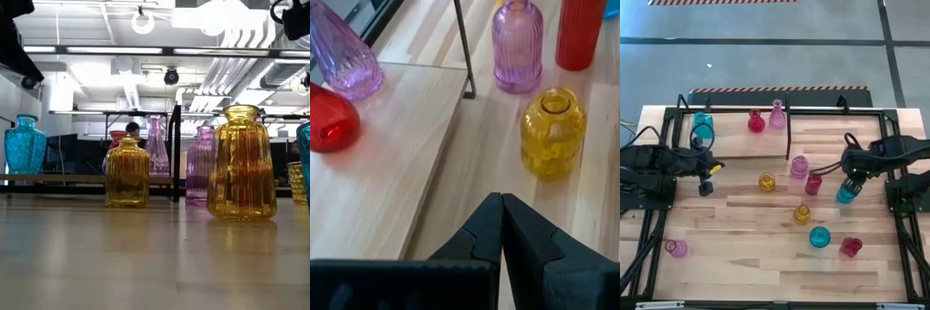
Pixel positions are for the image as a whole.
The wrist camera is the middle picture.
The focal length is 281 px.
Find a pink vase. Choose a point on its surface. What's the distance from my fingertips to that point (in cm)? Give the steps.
Where the fingertips would meet: at (504, 205), depth: about 11.0 cm
Pink vase: at (338, 51), depth: about 30.7 cm
Forward = object depth - fingertip depth = 30.7 - 11.0 = 19.7 cm
Right of the fingertips: about -16.4 cm
Down from the fingertips: about -13.5 cm
Straight-line distance = sqrt(forward^2 + right^2 + down^2) = sqrt(19.7^2 + (-16.4)^2 + (-13.5)^2) = 29.0 cm
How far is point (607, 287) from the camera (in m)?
0.037
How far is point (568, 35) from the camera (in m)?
0.352
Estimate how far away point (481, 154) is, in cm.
33.9
